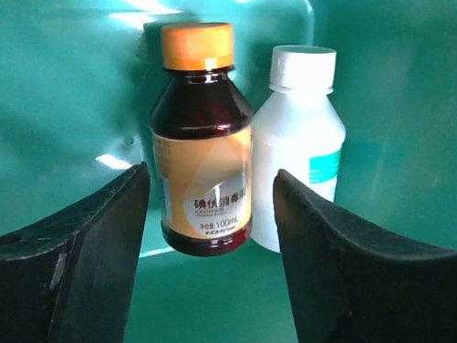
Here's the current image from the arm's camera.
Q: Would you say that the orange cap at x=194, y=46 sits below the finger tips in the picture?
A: No.
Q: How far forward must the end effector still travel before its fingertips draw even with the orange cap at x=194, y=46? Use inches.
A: 1.3 in.
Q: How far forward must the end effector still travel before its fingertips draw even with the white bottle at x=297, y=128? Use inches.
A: 0.9 in.
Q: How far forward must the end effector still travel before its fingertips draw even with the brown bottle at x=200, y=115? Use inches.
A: 0.6 in.
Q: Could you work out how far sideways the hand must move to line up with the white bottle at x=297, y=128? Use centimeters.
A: Approximately 4.0 cm to the right.
